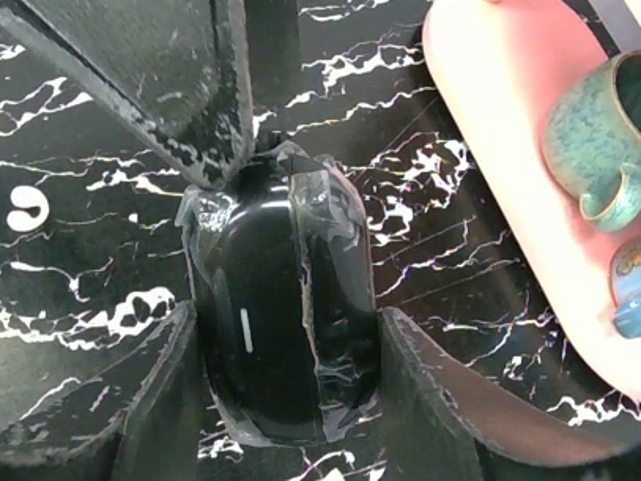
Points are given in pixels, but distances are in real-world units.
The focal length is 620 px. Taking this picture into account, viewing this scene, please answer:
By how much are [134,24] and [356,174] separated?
37.6 cm

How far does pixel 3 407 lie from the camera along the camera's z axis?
1.109 ft

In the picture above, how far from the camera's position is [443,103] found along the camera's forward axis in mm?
522

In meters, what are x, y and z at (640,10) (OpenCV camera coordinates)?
(0.175, -0.126, 0.341)

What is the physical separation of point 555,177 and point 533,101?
0.075m

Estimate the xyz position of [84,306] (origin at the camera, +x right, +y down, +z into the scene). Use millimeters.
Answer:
(-144, 40, 372)

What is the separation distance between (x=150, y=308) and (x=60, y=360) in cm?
6.0

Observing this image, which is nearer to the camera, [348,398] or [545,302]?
[348,398]

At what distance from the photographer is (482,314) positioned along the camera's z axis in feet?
1.500

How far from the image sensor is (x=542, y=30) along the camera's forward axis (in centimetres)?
54.9

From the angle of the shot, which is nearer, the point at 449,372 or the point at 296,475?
the point at 449,372

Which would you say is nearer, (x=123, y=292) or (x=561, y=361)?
(x=123, y=292)

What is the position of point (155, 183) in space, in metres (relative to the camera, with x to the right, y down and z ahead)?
(-0.113, -0.038, 0.416)

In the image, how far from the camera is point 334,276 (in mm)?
125

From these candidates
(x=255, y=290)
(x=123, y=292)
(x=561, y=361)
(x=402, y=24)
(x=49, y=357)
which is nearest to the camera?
(x=255, y=290)

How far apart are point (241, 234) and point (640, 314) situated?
1.137ft

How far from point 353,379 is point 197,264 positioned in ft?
0.146

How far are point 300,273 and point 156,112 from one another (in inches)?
1.63

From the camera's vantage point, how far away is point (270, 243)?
0.121 m

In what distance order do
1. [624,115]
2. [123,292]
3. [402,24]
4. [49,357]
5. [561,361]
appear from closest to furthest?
[49,357]
[123,292]
[624,115]
[561,361]
[402,24]

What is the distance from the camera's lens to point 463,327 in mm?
448

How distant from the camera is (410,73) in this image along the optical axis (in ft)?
1.718

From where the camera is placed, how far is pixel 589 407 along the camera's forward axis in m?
0.456
